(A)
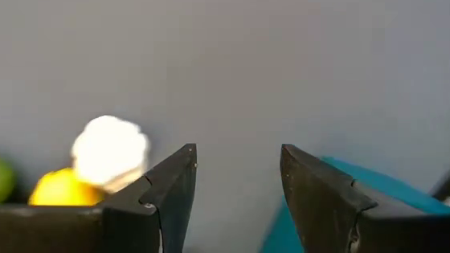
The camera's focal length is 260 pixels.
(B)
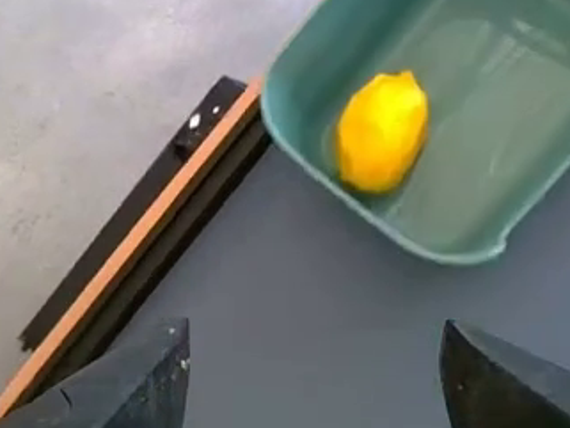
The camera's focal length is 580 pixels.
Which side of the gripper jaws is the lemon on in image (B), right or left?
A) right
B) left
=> A
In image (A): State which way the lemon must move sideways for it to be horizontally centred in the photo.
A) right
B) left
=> A
